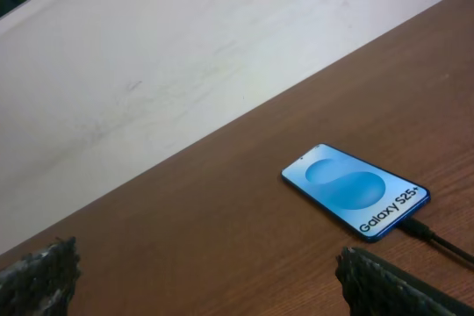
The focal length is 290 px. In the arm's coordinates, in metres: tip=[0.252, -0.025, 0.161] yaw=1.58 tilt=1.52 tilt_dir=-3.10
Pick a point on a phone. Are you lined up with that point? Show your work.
Phone: at (366, 196)
Going straight down, the gripper lands: below the picture
Error right in the picture ≈ 0.090 m
Error up in the picture ≈ 0.170 m
Picture right, in the arm's axes = (cos(yaw), sin(yaw)) = (cos(1.58), sin(1.58)) = (-0.009, 1.000)
Picture up, in the arm's axes = (-sin(yaw), cos(yaw)) = (-1.000, -0.009)
Move = error right * picture right + error up * picture up = 0.090 * (-0.009, 1.000) + 0.170 * (-1.000, -0.009) = (-0.171, 0.088) m
New position = tip + move = (0.252, -0.025) + (-0.171, 0.088) = (0.081, 0.063) m
Distance to move = sqrt((-0.171)^2 + 0.088^2) = 0.192 m
Lined up (within 0.02 m)? 0.192 >= 0.02, so no
